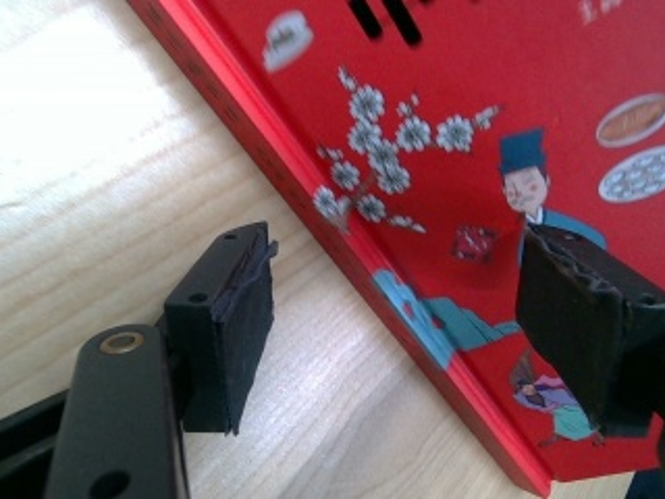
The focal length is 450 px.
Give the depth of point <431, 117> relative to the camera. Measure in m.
0.086 metres
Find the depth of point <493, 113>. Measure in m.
0.083 metres
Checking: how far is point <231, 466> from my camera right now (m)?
0.101 metres
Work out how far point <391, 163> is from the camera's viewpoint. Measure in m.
0.093 metres
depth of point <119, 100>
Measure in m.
0.094 metres
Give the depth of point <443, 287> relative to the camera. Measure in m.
0.107 metres
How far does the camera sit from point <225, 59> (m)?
0.088 metres
